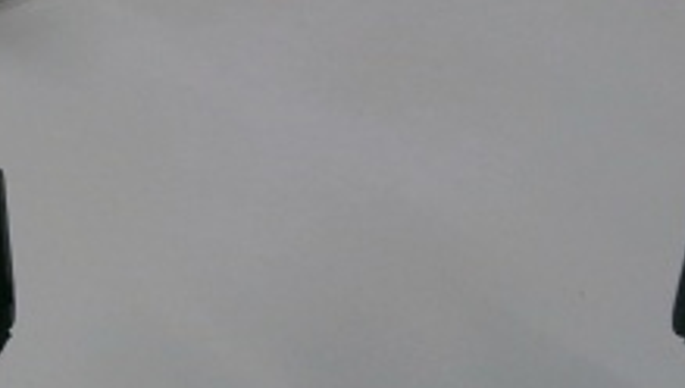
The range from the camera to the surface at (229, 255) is 0.23 metres.
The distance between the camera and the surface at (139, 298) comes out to 0.21 metres.
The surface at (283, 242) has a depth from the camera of 0.23 metres.
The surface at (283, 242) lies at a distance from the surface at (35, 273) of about 0.08 metres.
